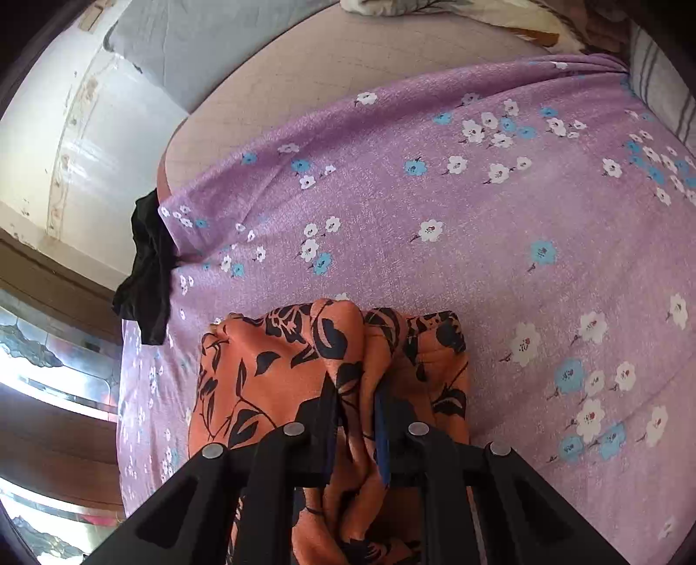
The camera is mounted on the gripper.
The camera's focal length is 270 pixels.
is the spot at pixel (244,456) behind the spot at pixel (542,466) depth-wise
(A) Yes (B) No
B
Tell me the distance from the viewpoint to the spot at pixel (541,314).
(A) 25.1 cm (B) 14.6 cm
B
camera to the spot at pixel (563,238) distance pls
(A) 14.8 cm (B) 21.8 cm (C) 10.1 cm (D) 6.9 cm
A
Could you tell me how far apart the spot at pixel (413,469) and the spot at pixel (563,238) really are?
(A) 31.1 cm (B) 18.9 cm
B
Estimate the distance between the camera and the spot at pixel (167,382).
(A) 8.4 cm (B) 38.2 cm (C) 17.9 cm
B
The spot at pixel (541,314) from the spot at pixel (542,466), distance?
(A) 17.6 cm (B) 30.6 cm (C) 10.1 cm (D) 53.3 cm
C
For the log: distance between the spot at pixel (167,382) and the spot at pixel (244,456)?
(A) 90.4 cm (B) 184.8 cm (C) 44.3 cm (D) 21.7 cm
C
